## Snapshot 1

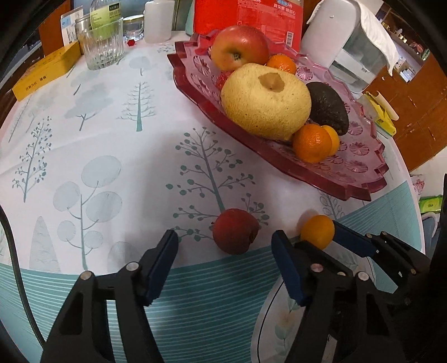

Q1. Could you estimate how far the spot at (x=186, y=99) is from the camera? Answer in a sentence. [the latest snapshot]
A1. By my estimate, the spot at (x=186, y=99) is 18.4 centimeters from the camera.

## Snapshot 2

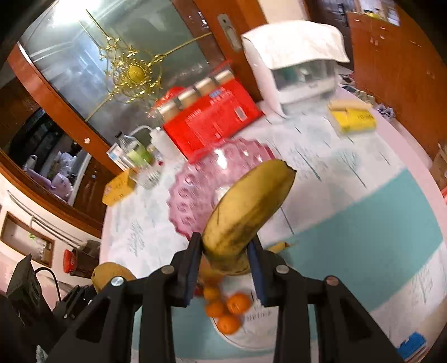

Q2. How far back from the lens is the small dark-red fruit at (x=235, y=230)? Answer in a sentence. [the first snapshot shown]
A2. The depth of the small dark-red fruit at (x=235, y=230) is 11.0 centimeters.

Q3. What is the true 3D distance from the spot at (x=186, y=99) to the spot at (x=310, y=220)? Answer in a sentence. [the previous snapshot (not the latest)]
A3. The real-world distance between the spot at (x=186, y=99) and the spot at (x=310, y=220) is approximately 18.9 centimeters.

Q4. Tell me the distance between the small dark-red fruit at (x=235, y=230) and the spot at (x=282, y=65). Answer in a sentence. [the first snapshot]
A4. Between the small dark-red fruit at (x=235, y=230) and the spot at (x=282, y=65), the distance is 18.1 centimeters.

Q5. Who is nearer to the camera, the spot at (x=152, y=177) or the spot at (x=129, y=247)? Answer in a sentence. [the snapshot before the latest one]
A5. Between the spot at (x=129, y=247) and the spot at (x=152, y=177), the nearer to the camera turns out to be the spot at (x=129, y=247).

